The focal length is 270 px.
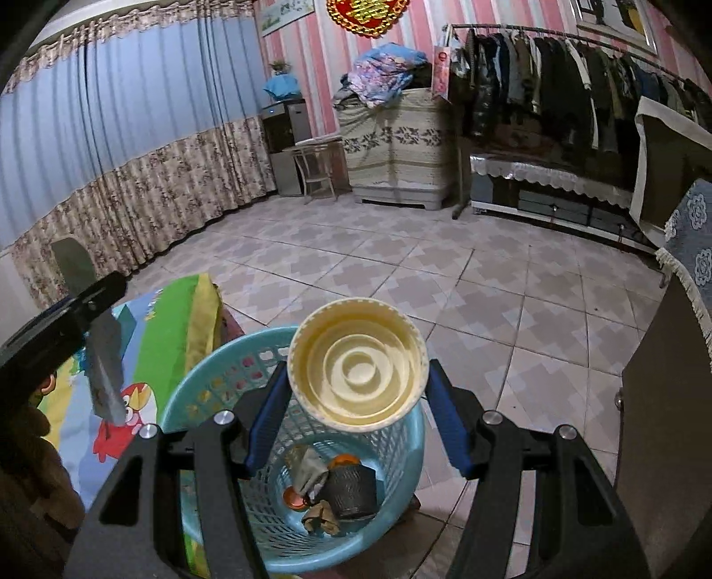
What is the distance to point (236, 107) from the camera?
7.058 feet

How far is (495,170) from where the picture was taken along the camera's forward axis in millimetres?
1456

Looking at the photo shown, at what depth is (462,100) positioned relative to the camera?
1375mm

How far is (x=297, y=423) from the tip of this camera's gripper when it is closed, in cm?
30.5

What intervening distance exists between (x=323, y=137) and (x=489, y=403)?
238.9 centimetres

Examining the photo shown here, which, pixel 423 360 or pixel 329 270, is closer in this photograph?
pixel 423 360

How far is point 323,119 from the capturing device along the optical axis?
7.633ft

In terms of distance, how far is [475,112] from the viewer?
120.1 centimetres

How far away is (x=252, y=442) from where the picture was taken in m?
0.064

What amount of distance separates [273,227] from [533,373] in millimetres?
1937

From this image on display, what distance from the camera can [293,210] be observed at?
7.505 ft

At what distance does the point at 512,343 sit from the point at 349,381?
2.963 feet

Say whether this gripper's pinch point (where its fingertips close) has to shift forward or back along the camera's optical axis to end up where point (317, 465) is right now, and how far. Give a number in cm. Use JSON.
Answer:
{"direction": "forward", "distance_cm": 18.3}

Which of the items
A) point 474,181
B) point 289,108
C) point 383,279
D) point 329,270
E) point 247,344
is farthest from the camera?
point 289,108

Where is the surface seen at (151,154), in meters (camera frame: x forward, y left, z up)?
(1.691, 1.824, 1.223)

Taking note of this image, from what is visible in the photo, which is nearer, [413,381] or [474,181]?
[413,381]

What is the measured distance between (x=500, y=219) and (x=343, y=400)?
1.847 metres

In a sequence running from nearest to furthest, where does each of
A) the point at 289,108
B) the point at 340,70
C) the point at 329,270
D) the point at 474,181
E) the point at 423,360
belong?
1. the point at 423,360
2. the point at 329,270
3. the point at 474,181
4. the point at 340,70
5. the point at 289,108

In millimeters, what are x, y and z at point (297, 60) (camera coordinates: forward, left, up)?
(1993, 608, 2361)

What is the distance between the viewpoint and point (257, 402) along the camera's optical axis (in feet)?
0.267

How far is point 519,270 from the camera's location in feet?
3.735

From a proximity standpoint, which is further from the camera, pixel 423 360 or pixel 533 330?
pixel 533 330

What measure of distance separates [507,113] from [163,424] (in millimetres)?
2159

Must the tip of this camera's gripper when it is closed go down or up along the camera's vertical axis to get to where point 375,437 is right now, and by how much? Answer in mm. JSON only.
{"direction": "down", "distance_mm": 159}

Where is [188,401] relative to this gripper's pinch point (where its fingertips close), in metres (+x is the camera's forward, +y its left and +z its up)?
(0.108, 0.181, -0.080)

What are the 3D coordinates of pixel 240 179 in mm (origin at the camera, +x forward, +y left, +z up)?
(2523, 1215, 1187)

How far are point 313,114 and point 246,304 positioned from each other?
2180 millimetres
